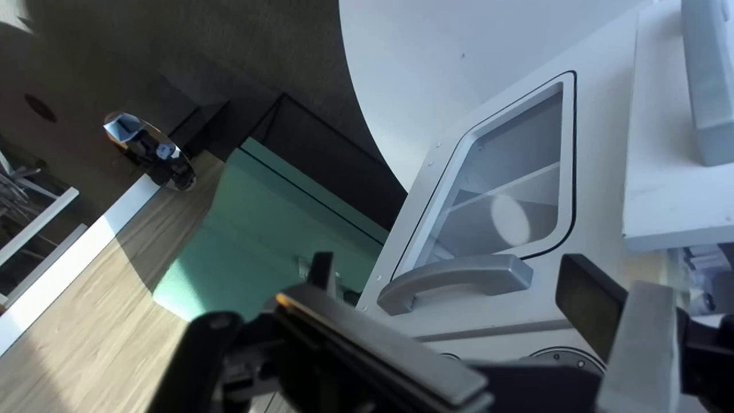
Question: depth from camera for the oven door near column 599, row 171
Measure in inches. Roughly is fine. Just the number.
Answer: 10

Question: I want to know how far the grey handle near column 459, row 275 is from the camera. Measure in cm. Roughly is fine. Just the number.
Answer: 25

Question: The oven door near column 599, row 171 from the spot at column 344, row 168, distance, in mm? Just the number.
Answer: 1746

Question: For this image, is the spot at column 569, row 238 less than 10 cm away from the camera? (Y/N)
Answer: N

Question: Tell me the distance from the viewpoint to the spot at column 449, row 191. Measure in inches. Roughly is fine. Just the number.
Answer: 16

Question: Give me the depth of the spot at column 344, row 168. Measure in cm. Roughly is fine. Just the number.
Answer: 197

